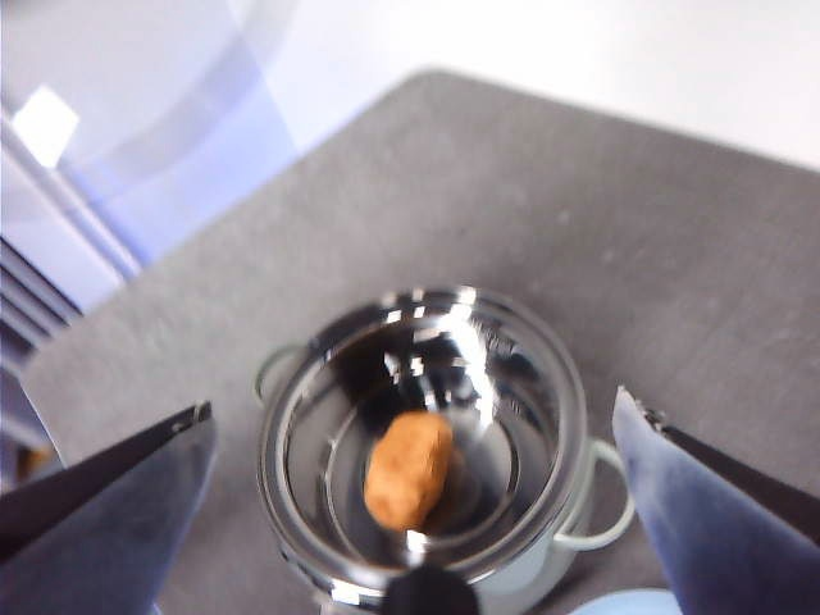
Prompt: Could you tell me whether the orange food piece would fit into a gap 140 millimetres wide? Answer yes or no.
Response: Yes

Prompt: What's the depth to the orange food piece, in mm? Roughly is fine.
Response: The depth is 417 millimetres.

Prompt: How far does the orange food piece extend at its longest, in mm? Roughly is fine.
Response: Around 88 millimetres long.

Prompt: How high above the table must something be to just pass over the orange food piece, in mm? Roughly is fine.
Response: Its top is 104 millimetres up.

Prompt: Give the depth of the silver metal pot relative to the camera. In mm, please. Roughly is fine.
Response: About 429 millimetres.

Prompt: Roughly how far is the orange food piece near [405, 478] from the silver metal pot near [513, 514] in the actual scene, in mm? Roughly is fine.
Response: About 86 millimetres.

